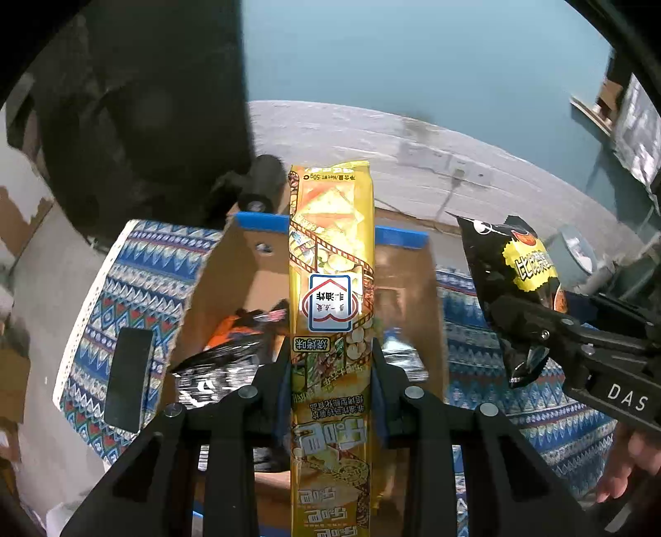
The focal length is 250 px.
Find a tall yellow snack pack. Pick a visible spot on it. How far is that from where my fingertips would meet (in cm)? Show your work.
Where the fingertips would meet: at (328, 344), depth ≈ 13.1 cm
Tall yellow snack pack: at (331, 209), depth ≈ 11.3 cm
Forward = object depth - fingertip depth = 11.3 - 13.1 = -1.8 cm
Right of the fingertips ≈ 0.1 cm
Down from the fingertips ≈ -6.6 cm
Straight-line distance = √(forward² + right² + down²) = √((-1.8)² + 0.1² + (-6.6)²) = 6.8 cm
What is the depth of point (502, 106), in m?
0.48
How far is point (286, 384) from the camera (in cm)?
8.9
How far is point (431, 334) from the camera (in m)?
0.22
